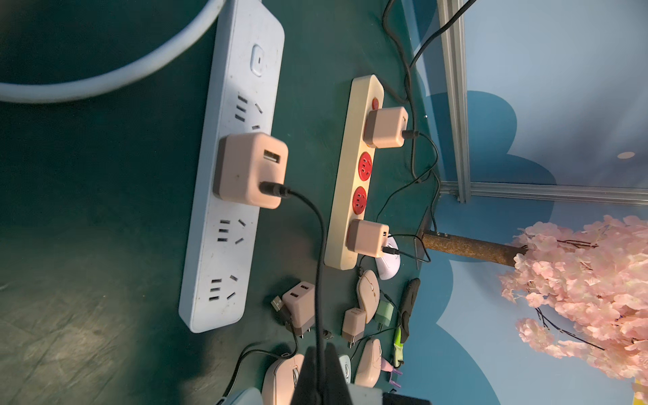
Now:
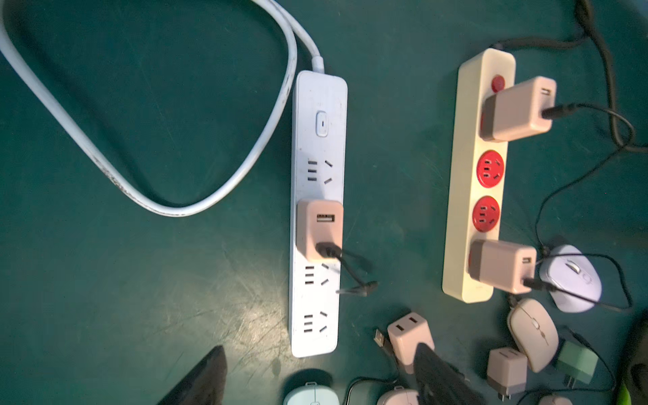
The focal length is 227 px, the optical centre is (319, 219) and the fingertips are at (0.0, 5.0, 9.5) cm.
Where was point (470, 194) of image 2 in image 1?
[353, 182]
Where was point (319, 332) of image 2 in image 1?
[226, 300]
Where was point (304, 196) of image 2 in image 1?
[232, 133]
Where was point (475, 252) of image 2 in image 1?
[353, 228]
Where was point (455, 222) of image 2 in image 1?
[340, 204]
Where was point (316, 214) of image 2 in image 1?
[263, 149]
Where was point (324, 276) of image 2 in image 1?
[239, 234]
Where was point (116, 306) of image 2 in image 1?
out of view
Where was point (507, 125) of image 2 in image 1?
[382, 135]
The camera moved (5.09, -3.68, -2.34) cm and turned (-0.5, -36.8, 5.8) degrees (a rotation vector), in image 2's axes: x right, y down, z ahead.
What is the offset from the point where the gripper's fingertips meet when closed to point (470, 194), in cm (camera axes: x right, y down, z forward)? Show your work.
Same point in image 1: (353, 182)
Lens distortion: small
With the camera's turn undone = (353, 182) rotated by (0.5, 36.8, -5.8) degrees = (542, 151)
Disparity in x = 542 - 470 = 72 px
Pixels from centre = 542 - 319 = 223 px
Depth = (focal length * move right - pixels from centre * move ahead) / disparity = (227 * 5.09 - 223 * (-2.34)) / 72 = (1155.43 - (-521.82)) / 72 = 1677.25 / 72 = 23.3 cm
Right of the camera = (x - centre x) * depth / focal length = (470 - 319) * 23.3 / 227 = 15.5 cm
Down from the camera = (y - centre y) * depth / focal length = (194 - 219) * 23.3 / 227 = -2.6 cm
Offset = (right, down, depth) - fingertips = (15.5, -2.6, 23.3) - (0.0, 5.0, 9.5) = (15.5, -7.6, 13.8) cm
Between the fingers? no
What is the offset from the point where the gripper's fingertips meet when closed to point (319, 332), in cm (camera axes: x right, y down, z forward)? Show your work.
Same point in image 1: (226, 300)
Lens distortion: small
With the camera's turn undone = (226, 300) rotated by (0.5, 36.8, -5.8) degrees = (386, 296)
Disparity in x = 386 - 319 = 67 px
Pixels from centre = 386 - 319 = 67 px
Depth = (focal length * move right - pixels from centre * move ahead) / disparity = (227 * 5.09 - 67 * (-2.34)) / 67 = (1155.43 - (-156.78)) / 67 = 1312.21 / 67 = 19.6 cm
Right of the camera ≈ 0.0 cm
Down from the camera ≈ 9.1 cm
Offset = (right, down, depth) - fingertips = (0.0, 9.1, 19.6) - (0.0, 5.0, 9.5) = (0.0, 4.1, 10.1) cm
Between the fingers? no
